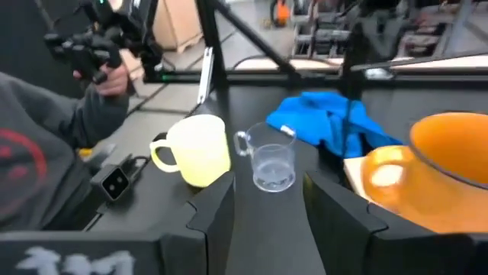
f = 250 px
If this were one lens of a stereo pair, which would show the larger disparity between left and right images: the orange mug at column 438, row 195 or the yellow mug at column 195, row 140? the orange mug
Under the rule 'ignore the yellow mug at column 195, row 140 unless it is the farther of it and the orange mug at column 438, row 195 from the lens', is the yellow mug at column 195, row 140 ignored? no
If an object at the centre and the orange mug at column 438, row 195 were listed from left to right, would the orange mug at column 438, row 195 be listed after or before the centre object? after
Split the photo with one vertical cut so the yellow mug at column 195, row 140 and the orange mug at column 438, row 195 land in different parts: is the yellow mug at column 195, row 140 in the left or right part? left
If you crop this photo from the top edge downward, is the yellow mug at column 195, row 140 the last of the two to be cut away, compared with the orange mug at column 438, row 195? no
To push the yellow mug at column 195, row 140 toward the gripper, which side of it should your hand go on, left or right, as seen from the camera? left
